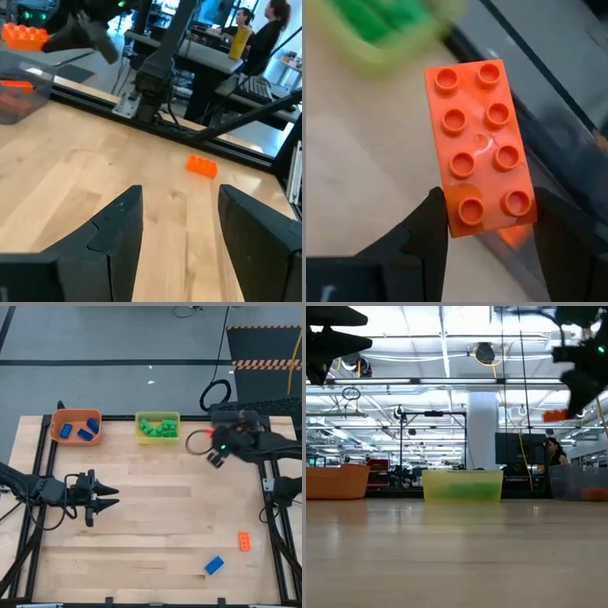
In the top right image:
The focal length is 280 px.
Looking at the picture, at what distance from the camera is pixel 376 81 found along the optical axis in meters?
0.293

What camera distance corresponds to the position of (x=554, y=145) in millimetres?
310

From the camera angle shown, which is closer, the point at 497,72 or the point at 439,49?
the point at 497,72

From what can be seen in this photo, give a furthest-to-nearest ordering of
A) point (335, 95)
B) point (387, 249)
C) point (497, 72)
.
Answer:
point (335, 95)
point (497, 72)
point (387, 249)

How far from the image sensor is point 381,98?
0.291 metres

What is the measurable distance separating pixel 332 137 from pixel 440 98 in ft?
0.640

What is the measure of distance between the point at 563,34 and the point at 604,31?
416 millimetres

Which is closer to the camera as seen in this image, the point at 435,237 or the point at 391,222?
the point at 435,237

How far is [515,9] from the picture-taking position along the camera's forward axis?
1.670 m

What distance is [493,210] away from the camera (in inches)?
3.63

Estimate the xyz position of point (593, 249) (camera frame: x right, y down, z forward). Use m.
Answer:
(0.030, 0.022, 0.060)

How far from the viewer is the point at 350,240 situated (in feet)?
0.789

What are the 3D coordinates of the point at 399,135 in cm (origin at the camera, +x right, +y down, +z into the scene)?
(-5.9, -1.6, 28.6)

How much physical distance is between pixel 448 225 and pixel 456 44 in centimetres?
28.1

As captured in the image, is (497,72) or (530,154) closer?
(497,72)

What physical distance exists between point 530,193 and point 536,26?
1.843m

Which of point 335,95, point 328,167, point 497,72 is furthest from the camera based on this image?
point 335,95

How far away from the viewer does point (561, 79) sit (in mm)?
1633

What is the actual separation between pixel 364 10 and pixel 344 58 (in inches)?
2.03

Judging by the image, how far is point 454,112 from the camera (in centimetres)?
9.8

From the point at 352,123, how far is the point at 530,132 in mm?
198

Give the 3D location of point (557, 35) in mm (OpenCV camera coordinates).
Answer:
(637, -730, 1746)

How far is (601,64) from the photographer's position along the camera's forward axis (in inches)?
71.96
